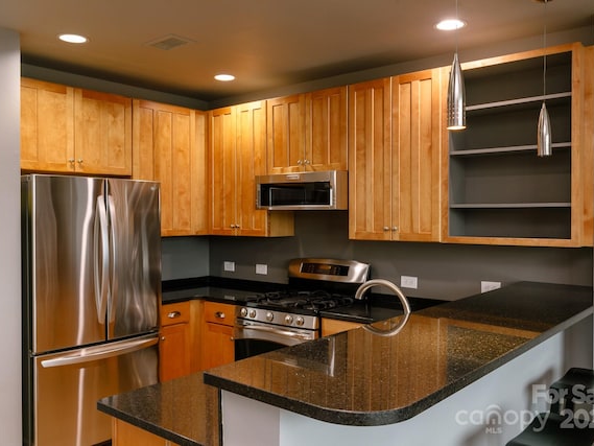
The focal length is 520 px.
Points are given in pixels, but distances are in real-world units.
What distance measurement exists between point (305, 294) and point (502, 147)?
5.91 feet

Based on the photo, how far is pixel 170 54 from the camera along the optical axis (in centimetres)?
349

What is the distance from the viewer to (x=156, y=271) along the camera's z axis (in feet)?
12.2

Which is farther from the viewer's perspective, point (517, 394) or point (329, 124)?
point (329, 124)

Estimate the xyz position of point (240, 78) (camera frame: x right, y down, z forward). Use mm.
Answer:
(-443, -1133, 4129)

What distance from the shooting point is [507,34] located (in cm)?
311

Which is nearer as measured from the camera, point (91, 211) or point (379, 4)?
point (379, 4)

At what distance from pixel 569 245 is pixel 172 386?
6.96ft

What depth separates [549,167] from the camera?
3.12 meters

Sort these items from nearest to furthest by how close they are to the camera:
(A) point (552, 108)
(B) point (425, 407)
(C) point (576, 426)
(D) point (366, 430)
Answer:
(B) point (425, 407) → (D) point (366, 430) → (C) point (576, 426) → (A) point (552, 108)

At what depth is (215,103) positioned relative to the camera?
16.3 ft

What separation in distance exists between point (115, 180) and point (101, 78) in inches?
46.4

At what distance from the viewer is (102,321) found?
11.1ft

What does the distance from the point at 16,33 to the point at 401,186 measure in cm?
249

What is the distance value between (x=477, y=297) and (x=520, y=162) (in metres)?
0.96

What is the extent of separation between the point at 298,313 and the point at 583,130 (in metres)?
2.02

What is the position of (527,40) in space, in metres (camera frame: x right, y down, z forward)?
(1.40, -1.11, 3.15)

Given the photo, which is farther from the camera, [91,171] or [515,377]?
[91,171]

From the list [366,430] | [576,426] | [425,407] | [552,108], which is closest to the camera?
[425,407]

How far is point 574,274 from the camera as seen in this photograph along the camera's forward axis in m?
3.04

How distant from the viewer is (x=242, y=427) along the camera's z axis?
4.46 feet

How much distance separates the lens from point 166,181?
14.1ft

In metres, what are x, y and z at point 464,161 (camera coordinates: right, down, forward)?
(1.09, -0.40, 3.39)
